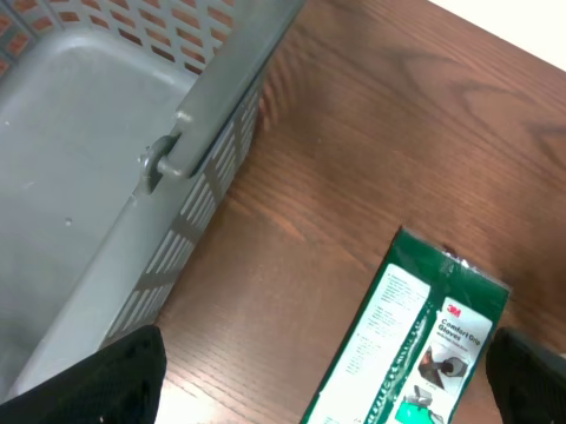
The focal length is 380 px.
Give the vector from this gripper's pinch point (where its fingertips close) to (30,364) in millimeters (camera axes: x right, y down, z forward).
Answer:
(-88, 14, 33)

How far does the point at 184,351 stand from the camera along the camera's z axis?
15.05 inches

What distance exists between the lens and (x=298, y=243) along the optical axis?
1.336ft

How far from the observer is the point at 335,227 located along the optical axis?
1.352 ft

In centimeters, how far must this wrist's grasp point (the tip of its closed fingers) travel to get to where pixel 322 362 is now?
31.5

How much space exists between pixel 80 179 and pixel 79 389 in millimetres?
359

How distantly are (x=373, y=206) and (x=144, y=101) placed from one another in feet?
0.862

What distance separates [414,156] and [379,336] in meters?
0.206

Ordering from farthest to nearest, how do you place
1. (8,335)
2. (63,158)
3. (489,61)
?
(489,61) > (63,158) > (8,335)

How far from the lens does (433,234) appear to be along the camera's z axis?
0.415m

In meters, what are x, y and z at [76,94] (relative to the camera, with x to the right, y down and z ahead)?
(-0.204, -0.117, 0.402)

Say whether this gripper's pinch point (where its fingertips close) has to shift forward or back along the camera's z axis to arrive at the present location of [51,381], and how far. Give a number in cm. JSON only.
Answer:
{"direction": "back", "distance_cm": 2.3}

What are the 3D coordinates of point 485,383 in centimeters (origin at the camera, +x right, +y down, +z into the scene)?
(21.5, 18.3, 38.5)

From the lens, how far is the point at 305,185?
42.0cm

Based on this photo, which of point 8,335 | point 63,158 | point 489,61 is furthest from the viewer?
point 489,61

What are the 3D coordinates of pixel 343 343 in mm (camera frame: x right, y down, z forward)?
(62, 134, 384)

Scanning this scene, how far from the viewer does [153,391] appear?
9.8 centimetres

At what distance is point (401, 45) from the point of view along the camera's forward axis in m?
0.461

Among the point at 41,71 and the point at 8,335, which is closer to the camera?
the point at 8,335

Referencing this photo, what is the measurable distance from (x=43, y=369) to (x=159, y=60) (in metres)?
0.348

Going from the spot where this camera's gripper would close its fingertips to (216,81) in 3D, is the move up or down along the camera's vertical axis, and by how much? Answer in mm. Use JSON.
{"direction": "up", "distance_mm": 85}

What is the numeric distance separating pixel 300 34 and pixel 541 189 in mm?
346

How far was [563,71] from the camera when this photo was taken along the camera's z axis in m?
0.466

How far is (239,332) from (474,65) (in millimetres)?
425

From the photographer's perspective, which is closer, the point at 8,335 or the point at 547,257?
the point at 8,335

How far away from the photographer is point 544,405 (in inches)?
2.71
